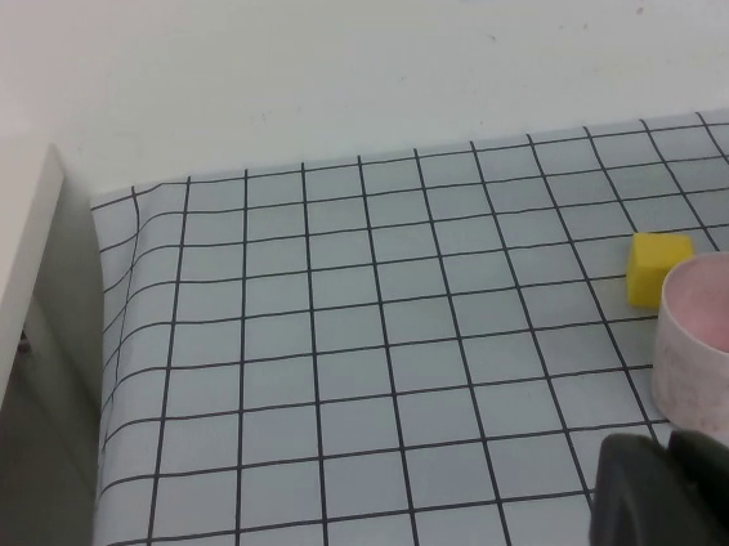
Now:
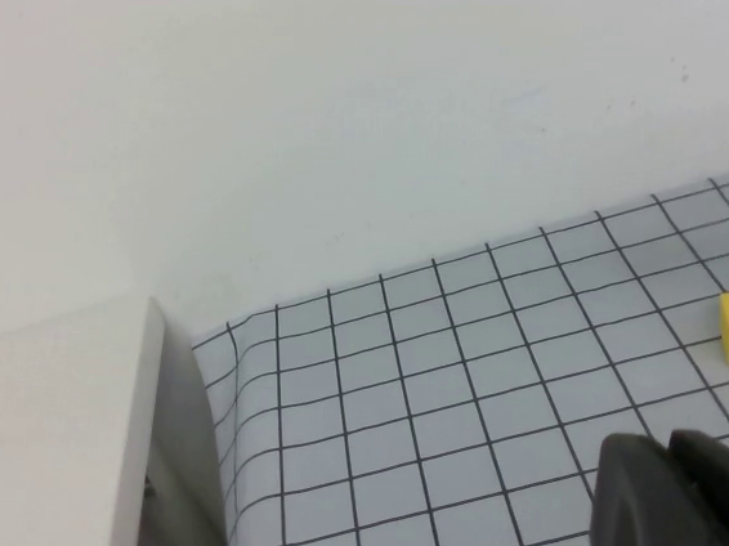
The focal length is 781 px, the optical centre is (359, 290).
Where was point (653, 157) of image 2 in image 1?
[594, 90]
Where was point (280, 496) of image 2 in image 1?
[165, 370]
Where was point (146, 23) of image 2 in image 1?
out of view
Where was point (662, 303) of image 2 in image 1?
[576, 235]
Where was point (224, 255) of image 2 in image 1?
[138, 113]
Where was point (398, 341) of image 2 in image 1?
[311, 234]
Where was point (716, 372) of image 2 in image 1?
[615, 308]
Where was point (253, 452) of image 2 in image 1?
[142, 323]
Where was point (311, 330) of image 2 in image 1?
[222, 209]
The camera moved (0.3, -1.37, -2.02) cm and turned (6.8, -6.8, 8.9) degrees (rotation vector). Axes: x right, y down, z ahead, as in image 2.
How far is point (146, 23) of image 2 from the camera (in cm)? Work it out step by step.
Same point in image 1: out of view, so can't triangulate
Estimated depth ≈ 60.7 cm
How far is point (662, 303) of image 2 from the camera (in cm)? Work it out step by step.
Same point in image 1: (576, 235)
Lens distortion: small
Corrected for the turn = (576, 235) rotated by (-6.8, 6.8, -8.9) degrees = (674, 286)
Shift in y = 286 - 303 = -17 px
Pixels from centre = 286 - 290 = -4 px
Depth = (focal length · move down - pixels from centre · move ahead) / shift = (781 · (-1.37) - (-4) · (-2.02)) / (-17) = (-1069.97 - 8.08) / (-17) = -1078.05 / (-17) = 63.4 cm
